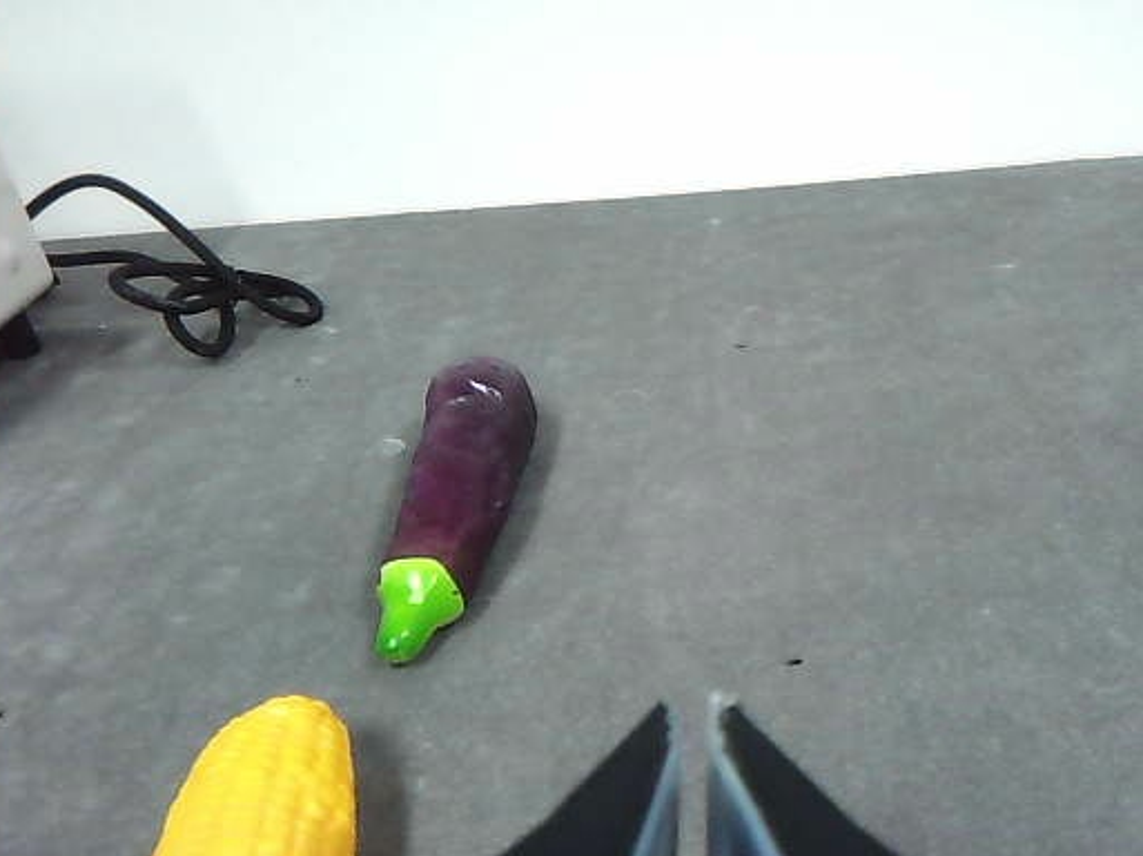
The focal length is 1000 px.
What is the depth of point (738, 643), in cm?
32.3
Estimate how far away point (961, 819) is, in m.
0.262
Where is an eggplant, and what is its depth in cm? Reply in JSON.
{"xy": [480, 413], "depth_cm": 37.9}
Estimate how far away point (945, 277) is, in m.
0.575
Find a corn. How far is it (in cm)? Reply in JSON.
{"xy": [257, 834], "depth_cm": 21.7}
